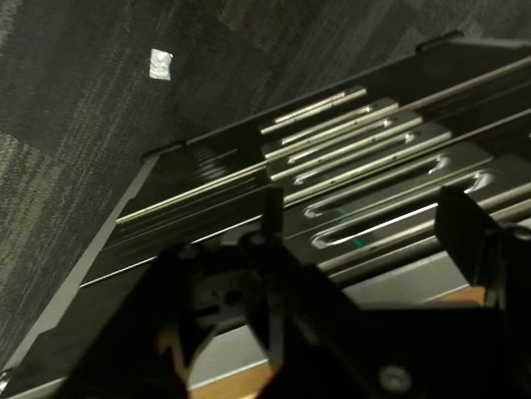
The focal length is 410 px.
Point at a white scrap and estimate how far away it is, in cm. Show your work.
Position in the image: (160, 65)
Edges: (159, 79), (162, 50)
Span in the image = √((162 − 159)² + (79 − 50)²) = 29 px
True span ≈ 7.4 cm
Distance from the camera = focal length × true span ÷ span in the image = 410 × 7.4 ÷ 29 = 104.6 cm
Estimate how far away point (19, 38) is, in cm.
102.5
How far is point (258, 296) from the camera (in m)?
0.106
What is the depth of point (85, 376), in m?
0.075
